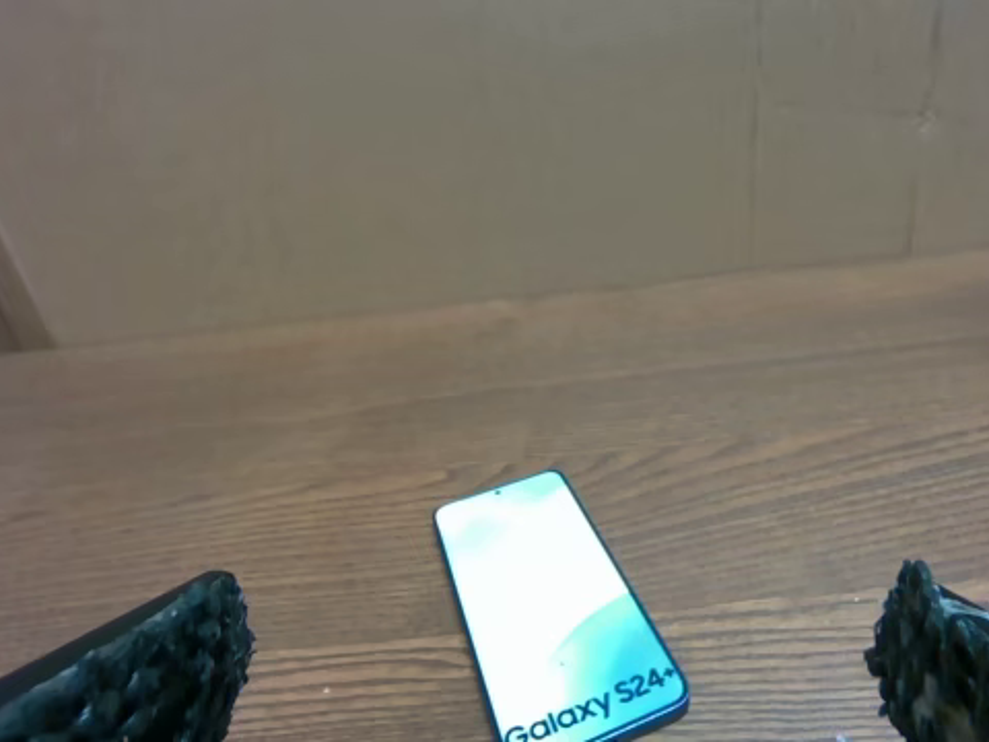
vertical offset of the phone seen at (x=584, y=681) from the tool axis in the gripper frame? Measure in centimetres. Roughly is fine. down by 15 centimetres
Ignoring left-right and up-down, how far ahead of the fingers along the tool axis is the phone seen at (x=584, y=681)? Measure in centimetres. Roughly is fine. roughly 11 centimetres
